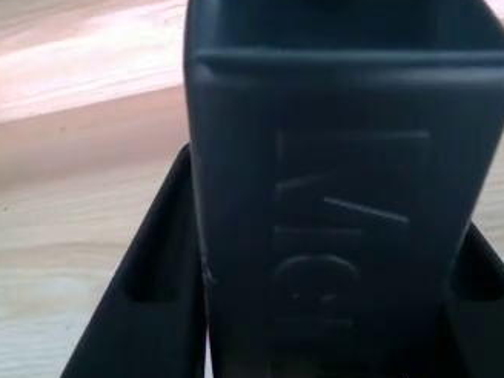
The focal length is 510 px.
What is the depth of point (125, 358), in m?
0.071
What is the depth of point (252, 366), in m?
0.085
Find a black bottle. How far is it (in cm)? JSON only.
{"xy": [352, 65], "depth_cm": 5.1}
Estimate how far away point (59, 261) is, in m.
0.353
